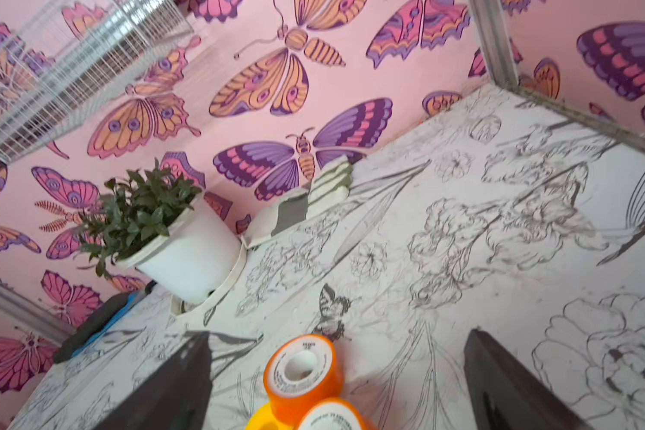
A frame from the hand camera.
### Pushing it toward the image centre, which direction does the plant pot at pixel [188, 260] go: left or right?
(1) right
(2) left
1

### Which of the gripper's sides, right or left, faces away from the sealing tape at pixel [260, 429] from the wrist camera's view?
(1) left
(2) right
2

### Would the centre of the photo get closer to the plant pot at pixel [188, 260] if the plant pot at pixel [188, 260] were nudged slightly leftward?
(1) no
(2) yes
1

